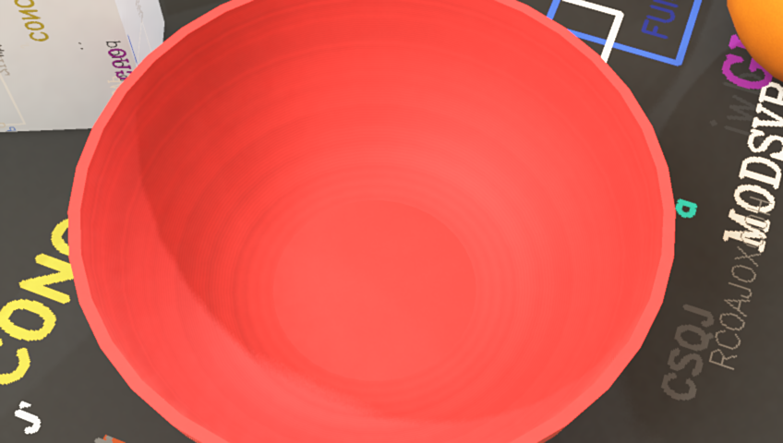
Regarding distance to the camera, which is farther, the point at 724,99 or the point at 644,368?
the point at 724,99

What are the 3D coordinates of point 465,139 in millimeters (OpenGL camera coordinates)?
(23, 26, -321)

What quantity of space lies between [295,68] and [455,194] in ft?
0.208

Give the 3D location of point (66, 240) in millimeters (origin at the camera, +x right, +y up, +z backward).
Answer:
(-101, -6, -320)

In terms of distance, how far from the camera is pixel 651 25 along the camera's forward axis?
0.366 metres

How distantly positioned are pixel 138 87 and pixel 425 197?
95 mm

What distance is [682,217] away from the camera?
32.4 centimetres

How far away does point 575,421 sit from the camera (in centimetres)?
28.9

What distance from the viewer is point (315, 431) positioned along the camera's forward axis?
274 millimetres

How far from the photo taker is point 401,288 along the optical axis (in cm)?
30.7

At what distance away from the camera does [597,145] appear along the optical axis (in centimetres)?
29.2

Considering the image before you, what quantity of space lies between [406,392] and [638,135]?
0.313ft

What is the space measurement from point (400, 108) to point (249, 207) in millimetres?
57

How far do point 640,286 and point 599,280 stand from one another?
2.2 cm

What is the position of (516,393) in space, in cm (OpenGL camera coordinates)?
(3.4, -4.6, -27.6)

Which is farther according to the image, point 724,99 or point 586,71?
point 724,99

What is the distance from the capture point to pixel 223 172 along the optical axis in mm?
312

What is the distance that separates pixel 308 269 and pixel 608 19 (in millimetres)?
146

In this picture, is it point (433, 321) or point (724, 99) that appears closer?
point (433, 321)

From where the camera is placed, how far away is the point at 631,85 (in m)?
0.352

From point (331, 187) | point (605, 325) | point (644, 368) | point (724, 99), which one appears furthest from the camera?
point (724, 99)

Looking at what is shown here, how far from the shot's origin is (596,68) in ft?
0.929

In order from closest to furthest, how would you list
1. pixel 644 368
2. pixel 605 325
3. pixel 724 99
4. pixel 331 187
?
pixel 605 325, pixel 644 368, pixel 331 187, pixel 724 99
